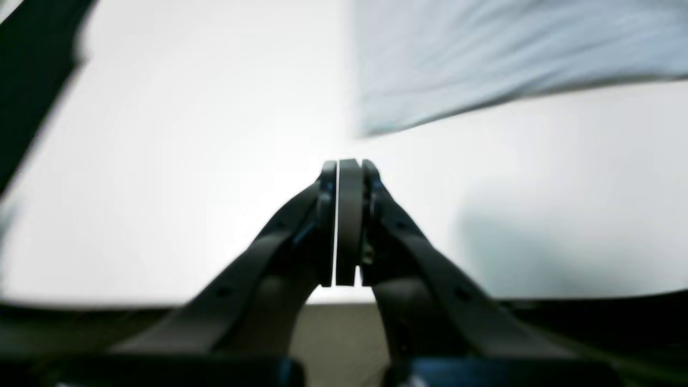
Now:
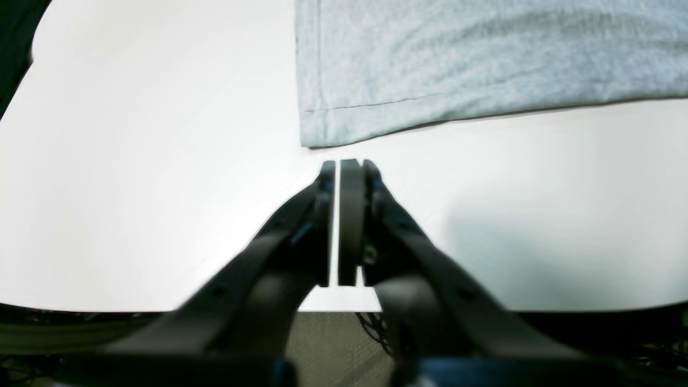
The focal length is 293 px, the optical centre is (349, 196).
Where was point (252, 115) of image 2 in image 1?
[311, 101]
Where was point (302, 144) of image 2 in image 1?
[363, 127]
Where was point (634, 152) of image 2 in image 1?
out of view
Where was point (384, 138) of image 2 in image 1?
[449, 118]
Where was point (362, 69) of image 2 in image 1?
[423, 48]
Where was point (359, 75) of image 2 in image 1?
[420, 55]
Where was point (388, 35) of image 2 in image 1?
[450, 12]
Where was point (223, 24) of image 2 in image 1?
[277, 13]
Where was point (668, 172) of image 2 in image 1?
out of view
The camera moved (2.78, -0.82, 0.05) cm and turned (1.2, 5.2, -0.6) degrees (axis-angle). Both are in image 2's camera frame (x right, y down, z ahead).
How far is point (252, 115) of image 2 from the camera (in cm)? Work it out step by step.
Same point in image 1: (311, 101)
Lens distortion: small
With the camera's turn undone = (311, 101) rotated by (-1.2, -5.2, 0.6) degrees = (285, 106)
Parallax in x = 285 − 252 = 33 px
Pixels from centre = 285 − 349 = -64 px
Depth = (focal length × move right − pixels from centre × move ahead) ÷ parallax = (293 × 2.78 − (-64) × 0.05) ÷ 33 = (814.54 − (-3.2)) ÷ 33 = 817.74 ÷ 33 = 24.8 cm
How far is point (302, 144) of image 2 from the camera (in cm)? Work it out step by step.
Same point in image 1: (363, 127)
Lens distortion: small
With the camera's turn undone = (363, 127) rotated by (-1.2, -5.2, 0.6) degrees = (337, 133)
Parallax in x = 337 − 302 = 35 px
Pixels from centre = 337 − 349 = -12 px
Depth = (focal length × move right − pixels from centre × move ahead) ÷ parallax = (293 × 2.78 − (-12) × 0.05) ÷ 35 = (814.54 − (-0.6)) ÷ 35 = 815.14 ÷ 35 = 23.3 cm
